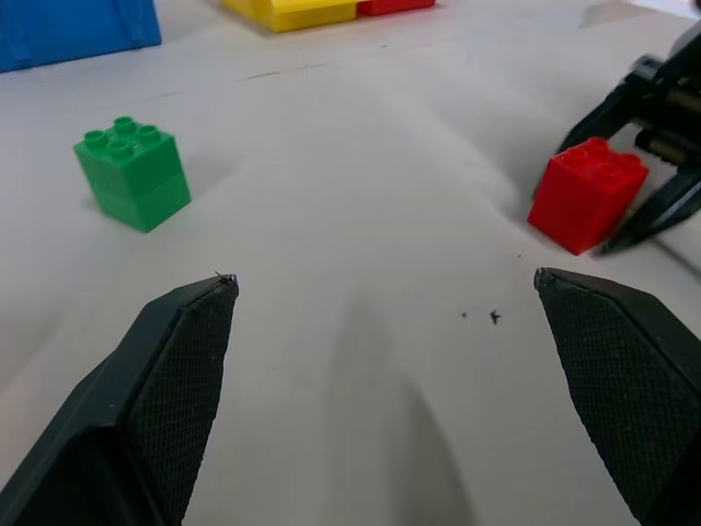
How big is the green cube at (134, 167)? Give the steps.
Actual size ≈ 4.9 cm
Edges: (114, 122), (159, 223)
Size in the image = √((159 - 114)² + (223 - 122)²) = 111 px
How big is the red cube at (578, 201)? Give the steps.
Actual size ≈ 4.5 cm
Edges: (554, 240), (610, 150)
Size in the image = √((610 - 554)² + (240 - 150)²) = 106 px
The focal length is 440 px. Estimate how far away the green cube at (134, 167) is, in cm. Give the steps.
Depth = focal length × actual size / size in the image = 440 × 4.9 / 111 = 19.4 cm
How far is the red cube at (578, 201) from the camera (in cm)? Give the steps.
Depth = focal length × actual size / size in the image = 440 × 4.5 / 106 = 18.7 cm
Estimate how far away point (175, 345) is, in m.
0.068
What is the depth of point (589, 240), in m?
0.189
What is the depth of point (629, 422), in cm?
6.9
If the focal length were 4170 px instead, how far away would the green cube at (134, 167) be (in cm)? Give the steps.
Depth = focal length × actual size / size in the image = 4170 × 4.9 / 111 = 184.1 cm
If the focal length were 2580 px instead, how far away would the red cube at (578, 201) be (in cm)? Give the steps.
Depth = focal length × actual size / size in the image = 2580 × 4.5 / 106 = 109.5 cm
